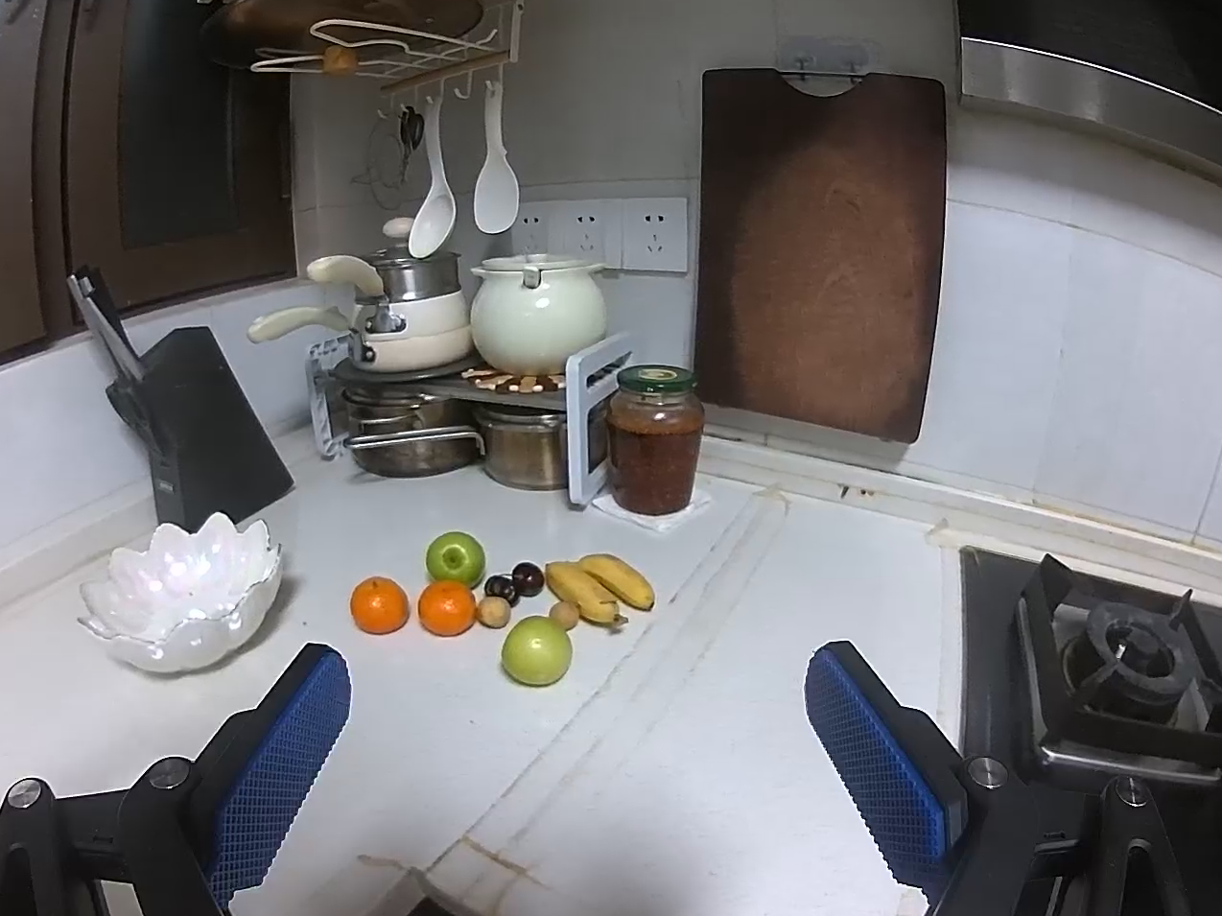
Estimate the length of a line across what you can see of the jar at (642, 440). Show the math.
Actual size ≈ 9.2 cm
Endpoints: (609, 440), (700, 440)
Size in the image = 700 - 609 = 91 px
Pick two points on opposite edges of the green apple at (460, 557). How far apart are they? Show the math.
Actual size ≈ 5.0 cm
Endpoints: (427, 551), (485, 563)
Size in the image = √((485 - 427)² + (563 - 551)²) = 59 px
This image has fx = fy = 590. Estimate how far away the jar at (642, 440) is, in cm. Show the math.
Depth = focal length × actual size / size in the image = 590 × 9.2 / 91 = 59.6 cm
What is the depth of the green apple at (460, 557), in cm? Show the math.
Depth = focal length × actual size / size in the image = 590 × 5.0 / 59 = 50.0 cm
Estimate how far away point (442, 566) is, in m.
0.481
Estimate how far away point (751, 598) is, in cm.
48.3
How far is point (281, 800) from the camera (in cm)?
7.8
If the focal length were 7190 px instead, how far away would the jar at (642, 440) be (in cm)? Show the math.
Depth = focal length × actual size / size in the image = 7190 × 9.2 / 91 = 726.9 cm
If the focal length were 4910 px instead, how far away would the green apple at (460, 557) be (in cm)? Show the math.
Depth = focal length × actual size / size in the image = 4910 × 5.0 / 59 = 416.1 cm
